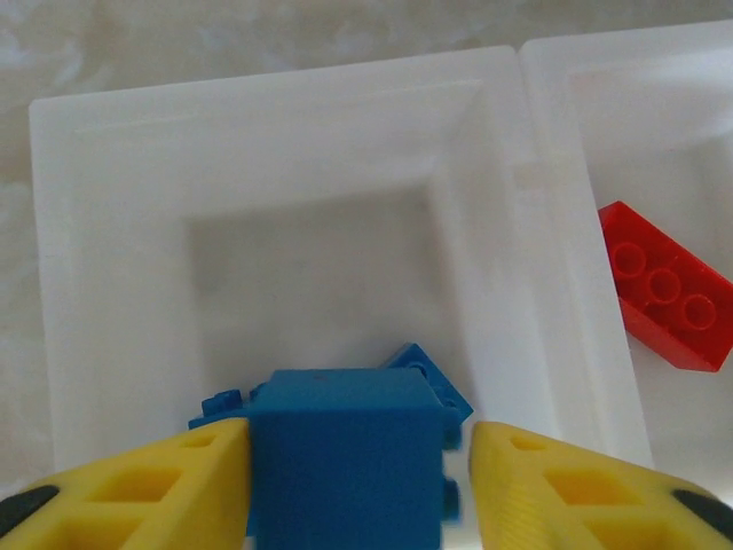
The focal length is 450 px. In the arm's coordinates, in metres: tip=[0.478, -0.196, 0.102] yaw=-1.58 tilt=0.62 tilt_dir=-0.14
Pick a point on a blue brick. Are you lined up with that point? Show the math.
Blue brick: at (344, 458)
Where the gripper would land, going straight down: (362, 443)
Gap right in the image ~ -0.004 m
Gap up in the image ~ -0.001 m
Image right, in the arm's axes = (cos(yaw), sin(yaw)) = (cos(-1.58), sin(-1.58)) = (-0.009, -1.000)
Image up, in the arm's axes = (-sin(yaw), cos(yaw)) = (1.000, -0.009)
Move = gap right * image right + gap up * image up = -0.004 * (-0.009, -1.000) + (-0.001) * (1.000, -0.009) = (-0.001, 0.004) m
New position = tip + move = (0.478, -0.196) + (-0.001, 0.004) = (0.477, -0.192) m
Length of the move = sqrt((-0.001)**2 + 0.004**2) = 0.004 m
Lined up (within 0.02 m)? 0.004 < 0.02, so yes
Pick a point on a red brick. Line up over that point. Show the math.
Red brick: at (664, 287)
Where the gripper would land, going straight down: (362, 443)
Gap right in the image ~ 0.118 m
Gap up in the image ~ 0.043 m
Image right, in the arm's axes = (cos(yaw), sin(yaw)) = (cos(-1.58), sin(-1.58)) = (-0.009, -1.000)
Image up, in the arm's axes = (-sin(yaw), cos(yaw)) = (1.000, -0.009)
Move = gap right * image right + gap up * image up = 0.118 * (-0.009, -1.000) + 0.043 * (1.000, -0.009) = (0.042, -0.118) m
New position = tip + move = (0.478, -0.196) + (0.042, -0.118) = (0.520, -0.314) m
Length of the move = sqrt(0.042**2 + (-0.118)**2) = 0.125 m
Lined up already (within 0.02 m)? 0.125 >= 0.02, so no
